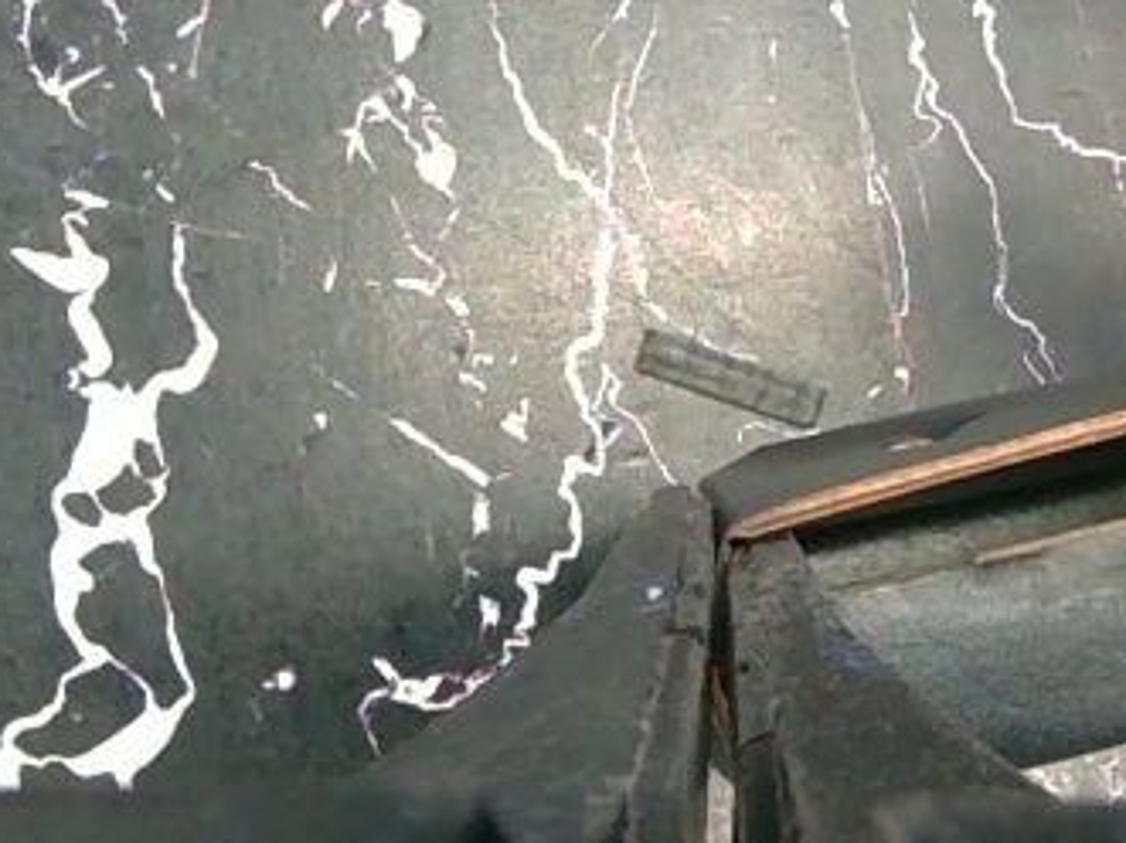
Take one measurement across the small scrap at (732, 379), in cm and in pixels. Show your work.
Real size ≈ 3.0 cm
Endpoints: (642, 349), (819, 408)
Apparent size = √((819 − 642)² + (408 − 349)²) = 187 px
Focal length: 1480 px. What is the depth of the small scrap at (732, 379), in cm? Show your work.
Depth = focal length × real size ÷ apparent size = 1480 × 3.0 ÷ 187 = 23.7 cm
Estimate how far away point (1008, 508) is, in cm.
15.6
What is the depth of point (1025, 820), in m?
0.033
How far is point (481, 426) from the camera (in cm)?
22.7
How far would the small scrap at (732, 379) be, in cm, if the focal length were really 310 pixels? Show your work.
Depth = focal length × real size ÷ apparent size = 310 × 3.0 ÷ 187 = 5.0 cm
